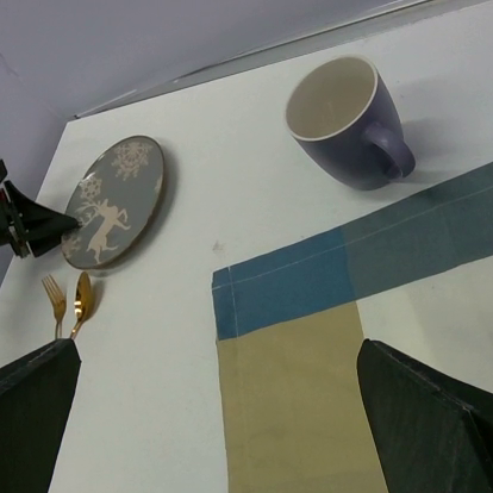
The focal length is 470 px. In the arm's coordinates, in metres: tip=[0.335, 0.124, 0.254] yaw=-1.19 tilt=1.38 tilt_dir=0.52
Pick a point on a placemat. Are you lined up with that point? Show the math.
Placemat: pixel (472, 274)
Going straight down, the gripper lands at: (427, 445)
Error right in the picture: about 0.056 m
Error up in the picture: about 0.118 m
Picture right, in the arm's axes = (cos(yaw), sin(yaw)) = (cos(-1.19), sin(-1.19)) = (0.372, -0.928)
Picture up, in the arm's axes = (-sin(yaw), cos(yaw)) = (0.928, 0.372)
Move = error right * picture right + error up * picture up = 0.056 * (0.372, -0.928) + 0.118 * (0.928, 0.372) = (0.130, -0.008) m
New position = tip + move = (0.335, 0.124) + (0.130, -0.008) = (0.465, 0.116) m
Distance to move = sqrt(0.130^2 + (-0.008)^2) = 0.130 m
Lined up (within 0.02 m)? 0.130 >= 0.02, so no
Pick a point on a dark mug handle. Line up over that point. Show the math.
Dark mug handle: pixel (376, 133)
Going straight down, the gripper lands at: (427, 445)
Error right in the picture: about 0.027 m (as if seen from straight overhead; perspective puts the point's pixel left of the landing spot)
Error up in the picture: about 0.209 m
Picture right, in the arm's axes = (cos(yaw), sin(yaw)) = (cos(-1.19), sin(-1.19)) = (0.372, -0.928)
Picture up, in the arm's axes = (-sin(yaw), cos(yaw)) = (0.928, 0.372)
Move = error right * picture right + error up * picture up = 0.027 * (0.372, -0.928) + 0.209 * (0.928, 0.372) = (0.204, 0.053) m
New position = tip + move = (0.335, 0.124) + (0.204, 0.053) = (0.539, 0.177) m
Distance to move = sqrt(0.204^2 + 0.053^2) = 0.211 m
Already lined up (within 0.02 m)? 0.211 >= 0.02, so no
